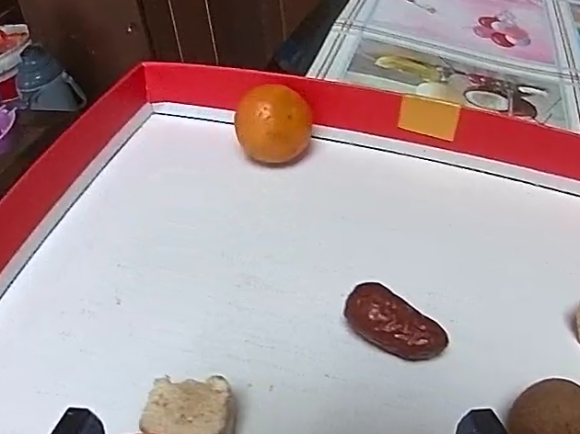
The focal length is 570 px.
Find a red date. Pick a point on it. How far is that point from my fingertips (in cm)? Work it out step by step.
Where the fingertips would meet: pixel (279, 413), depth ≈ 13.1 cm
Red date: pixel (376, 313), depth ≈ 16.2 cm
Forward = object depth - fingertip depth = 16.2 - 13.1 = 3.1 cm
Right of the fingertips ≈ 2.8 cm
Down from the fingertips ≈ -2.1 cm
Total distance = sqrt(forward^2 + right^2 + down^2) = sqrt(3.1^2 + 2.8^2 + (-2.1)^2) = 4.7 cm
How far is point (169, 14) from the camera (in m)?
1.358
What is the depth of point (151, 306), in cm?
18.5
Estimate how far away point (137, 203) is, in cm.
22.1
